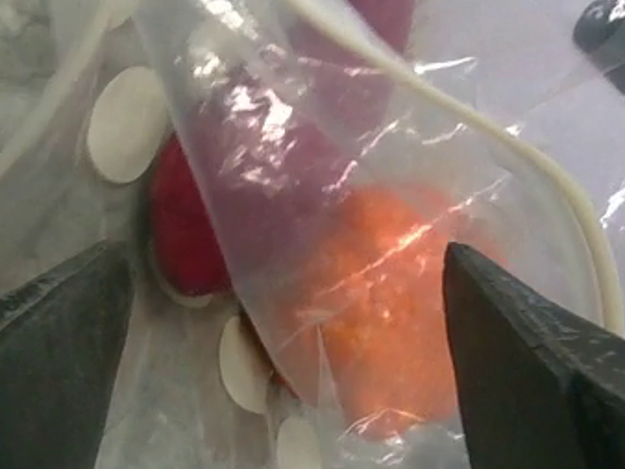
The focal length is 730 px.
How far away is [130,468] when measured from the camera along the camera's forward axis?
153mm

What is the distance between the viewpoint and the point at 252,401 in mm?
197

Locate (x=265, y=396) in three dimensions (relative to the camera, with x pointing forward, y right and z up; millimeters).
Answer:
(204, -13, -44)

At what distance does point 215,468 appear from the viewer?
17.9 cm

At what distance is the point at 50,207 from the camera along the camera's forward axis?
0.14m

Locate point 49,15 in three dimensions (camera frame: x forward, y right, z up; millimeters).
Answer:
(152, -57, 47)

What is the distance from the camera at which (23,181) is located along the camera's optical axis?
0.454 feet

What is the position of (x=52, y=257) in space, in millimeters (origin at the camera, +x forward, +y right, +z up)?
(143, -51, -4)

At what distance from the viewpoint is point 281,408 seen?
0.687ft

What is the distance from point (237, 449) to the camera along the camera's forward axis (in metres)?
0.19

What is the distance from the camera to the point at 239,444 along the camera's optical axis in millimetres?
189

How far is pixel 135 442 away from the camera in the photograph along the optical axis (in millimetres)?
156
